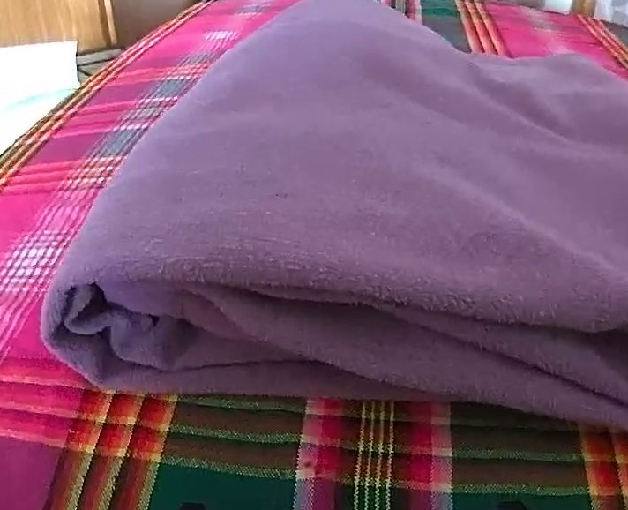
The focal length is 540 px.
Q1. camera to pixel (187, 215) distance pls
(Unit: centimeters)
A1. 12.3 centimeters

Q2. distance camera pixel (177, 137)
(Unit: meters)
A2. 0.151 meters

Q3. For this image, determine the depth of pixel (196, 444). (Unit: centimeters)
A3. 13.7 centimeters

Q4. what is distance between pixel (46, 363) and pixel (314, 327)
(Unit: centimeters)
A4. 9.9 centimeters

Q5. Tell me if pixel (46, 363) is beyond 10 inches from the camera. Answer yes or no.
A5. No

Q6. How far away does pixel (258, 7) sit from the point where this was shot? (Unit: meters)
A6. 0.514 meters

